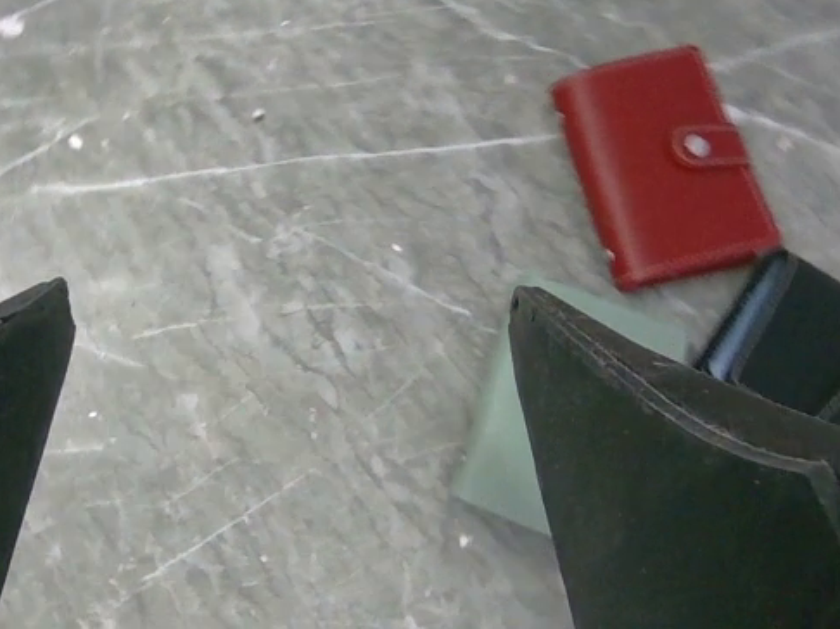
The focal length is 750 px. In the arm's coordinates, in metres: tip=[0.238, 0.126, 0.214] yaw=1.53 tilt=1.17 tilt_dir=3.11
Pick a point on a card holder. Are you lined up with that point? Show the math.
Card holder: pixel (811, 348)
Where the gripper would land, going straight down: (316, 383)
Offset right in the image ≈ 0.217 m
Offset up in the image ≈ 0.012 m
Image right, in the arm's axes = (cos(yaw), sin(yaw)) = (cos(1.53), sin(1.53)) = (0.041, 0.999)
Image up, in the arm's axes = (-sin(yaw), cos(yaw)) = (-0.999, 0.041)
Move = offset right × image right + offset up × image up = 0.217 × (0.041, 0.999) + 0.012 × (-0.999, 0.041) = (-0.003, 0.217) m
Target = tip + move = (0.238, 0.126) + (-0.003, 0.217) = (0.235, 0.343) m
Length of the move = √((-0.003)² + 0.217²) = 0.217 m
Lined up (within 0.02 m)? 0.217 ≥ 0.02, so no
